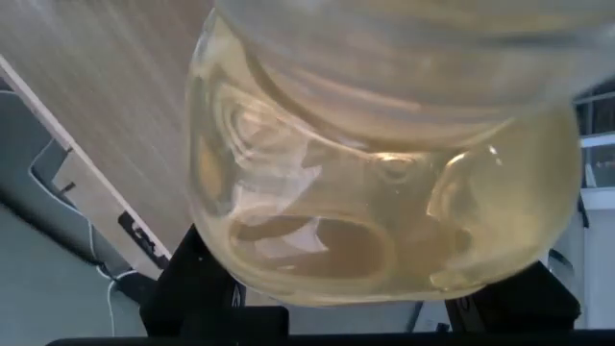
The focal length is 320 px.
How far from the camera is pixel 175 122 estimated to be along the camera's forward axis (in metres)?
0.404
